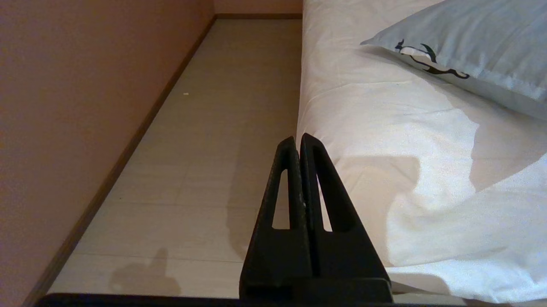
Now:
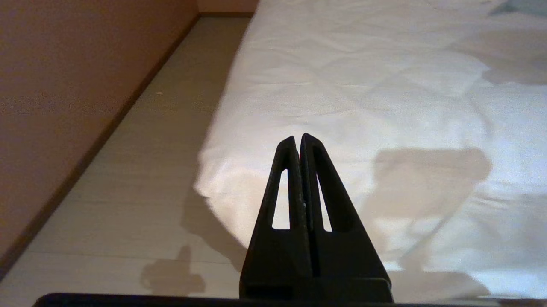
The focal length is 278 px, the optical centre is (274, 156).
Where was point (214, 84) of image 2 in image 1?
[241, 85]
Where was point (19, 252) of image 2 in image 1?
[67, 254]
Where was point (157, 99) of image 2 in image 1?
[186, 100]
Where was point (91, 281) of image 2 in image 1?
[144, 283]
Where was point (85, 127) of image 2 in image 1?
[121, 128]
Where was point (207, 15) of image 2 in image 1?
[224, 17]
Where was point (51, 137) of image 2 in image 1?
[93, 139]
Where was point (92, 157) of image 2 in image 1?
[127, 158]
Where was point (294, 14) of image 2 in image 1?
[356, 14]
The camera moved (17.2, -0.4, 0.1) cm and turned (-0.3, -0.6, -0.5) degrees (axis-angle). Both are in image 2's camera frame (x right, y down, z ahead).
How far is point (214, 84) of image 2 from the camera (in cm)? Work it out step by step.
Same point in image 1: (241, 85)
Lens distortion: small
Corrected for the turn = (241, 85) rotated by (0.3, 0.6, 0.5) degrees = (245, 83)
Disparity in x = 245 - 214 = 31 px
Pixels from centre = 245 - 274 = -29 px
Depth = (focal length × move right - pixels from centre × move ahead) / disparity = (278 × 17.2 - (-29) × 0.1) / 31 = (4781.6 - (-2.9)) / 31 = 4784.5 / 31 = 154.3 cm
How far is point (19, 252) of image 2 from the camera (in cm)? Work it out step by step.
Same point in image 1: (67, 254)
Lens distortion: small
Corrected for the turn = (67, 254) rotated by (0.3, 0.6, 0.5) degrees = (71, 250)
Disparity in x = 71 - 19 = 52 px
Pixels from centre = 71 - 274 = -203 px
Depth = (focal length × move right - pixels from centre × move ahead) / disparity = (278 × 17.2 - (-203) × 0.1) / 52 = (4781.6 - (-20.3)) / 52 = 4801.9 / 52 = 92.3 cm
